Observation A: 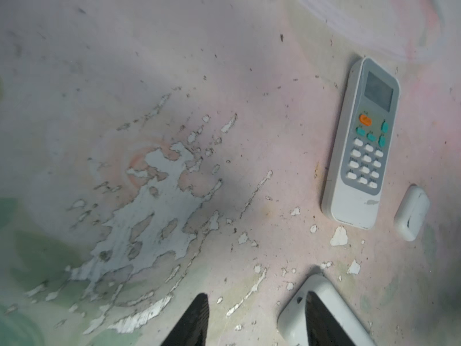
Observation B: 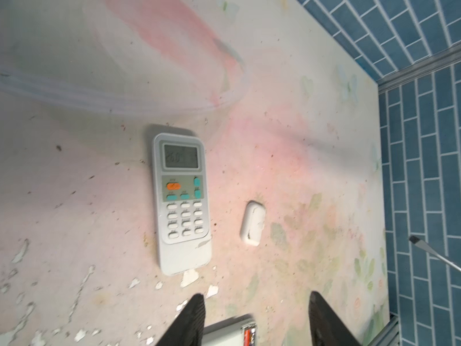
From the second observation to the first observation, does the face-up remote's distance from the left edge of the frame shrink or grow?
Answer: grow
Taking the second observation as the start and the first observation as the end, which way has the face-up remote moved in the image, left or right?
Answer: right
